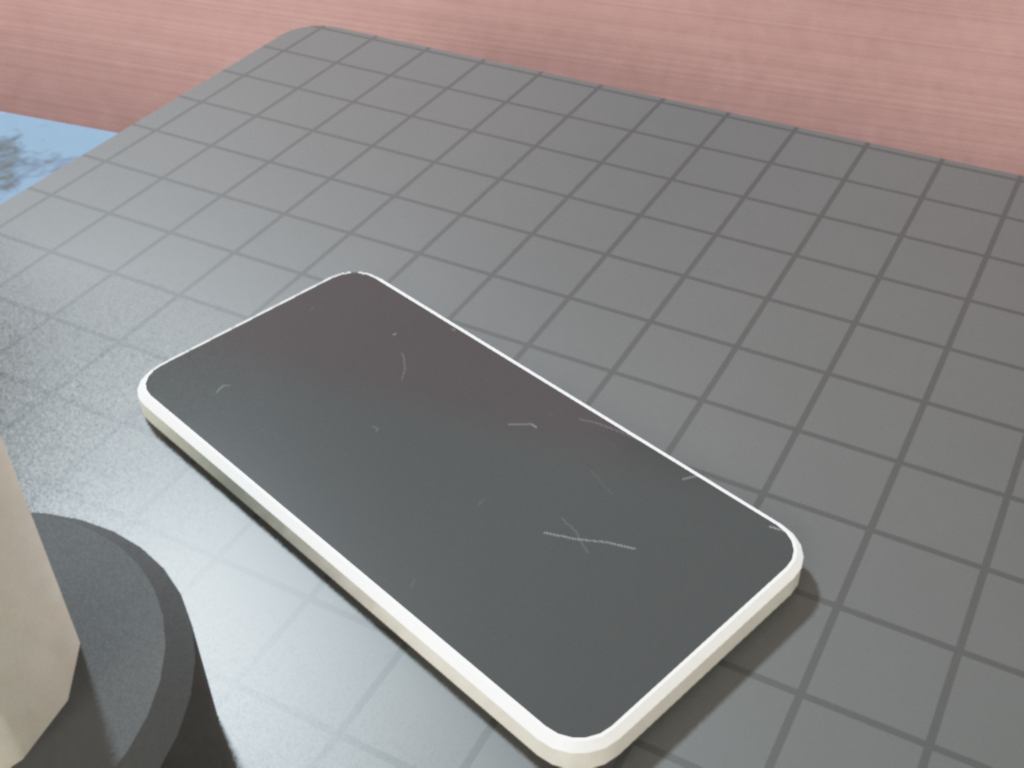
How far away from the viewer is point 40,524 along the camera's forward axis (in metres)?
0.214

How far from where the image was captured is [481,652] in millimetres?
224

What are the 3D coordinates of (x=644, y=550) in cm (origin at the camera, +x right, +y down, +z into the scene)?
(2.7, 3.4, 24.3)

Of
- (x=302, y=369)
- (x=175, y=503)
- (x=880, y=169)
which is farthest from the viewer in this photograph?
(x=880, y=169)

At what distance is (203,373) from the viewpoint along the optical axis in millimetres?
290

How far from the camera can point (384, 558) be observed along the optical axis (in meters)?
0.243

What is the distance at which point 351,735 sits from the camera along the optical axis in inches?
8.66

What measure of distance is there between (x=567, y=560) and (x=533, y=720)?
38 millimetres

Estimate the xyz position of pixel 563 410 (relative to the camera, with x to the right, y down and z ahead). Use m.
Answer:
(0.012, 0.006, 0.277)

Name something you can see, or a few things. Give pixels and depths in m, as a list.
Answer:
- phone (478, 511): 0.253 m

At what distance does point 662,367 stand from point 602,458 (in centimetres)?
4.7

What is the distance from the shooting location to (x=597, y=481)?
0.850ft

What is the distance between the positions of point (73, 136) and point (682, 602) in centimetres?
27.9

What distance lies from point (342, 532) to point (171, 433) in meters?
0.057

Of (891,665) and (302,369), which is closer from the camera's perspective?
(891,665)

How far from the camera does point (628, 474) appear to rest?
0.261m

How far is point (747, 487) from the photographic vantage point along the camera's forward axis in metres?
0.269

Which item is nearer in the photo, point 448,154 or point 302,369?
point 302,369
